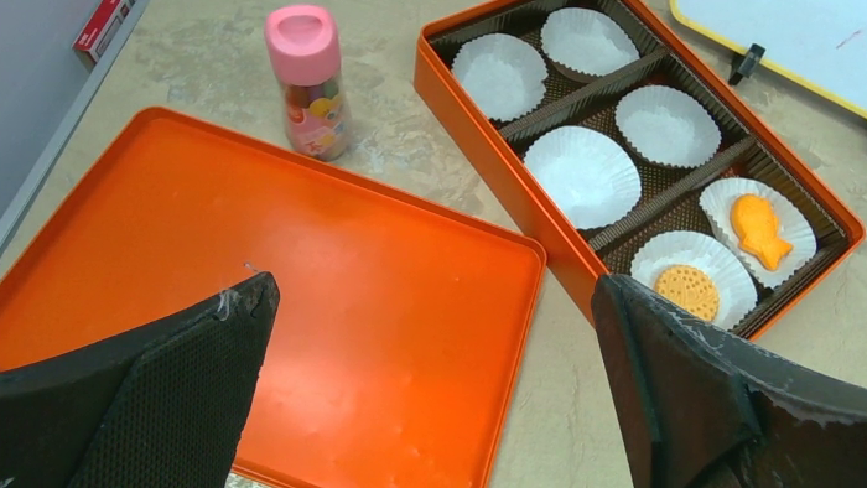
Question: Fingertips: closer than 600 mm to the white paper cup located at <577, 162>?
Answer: yes

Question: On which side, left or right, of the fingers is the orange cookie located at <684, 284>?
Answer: Right, as far as I can tell.

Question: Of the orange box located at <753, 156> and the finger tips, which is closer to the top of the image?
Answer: The orange box located at <753, 156> is nearer the top of the image than the finger tips.

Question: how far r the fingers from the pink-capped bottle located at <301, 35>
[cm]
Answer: 22.2 cm, roughly.

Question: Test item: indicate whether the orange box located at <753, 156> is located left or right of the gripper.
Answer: From what I can see, right.

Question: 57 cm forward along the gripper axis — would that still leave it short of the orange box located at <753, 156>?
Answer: no

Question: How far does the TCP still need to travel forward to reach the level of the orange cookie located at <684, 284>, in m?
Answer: About 0.134 m along the axis.

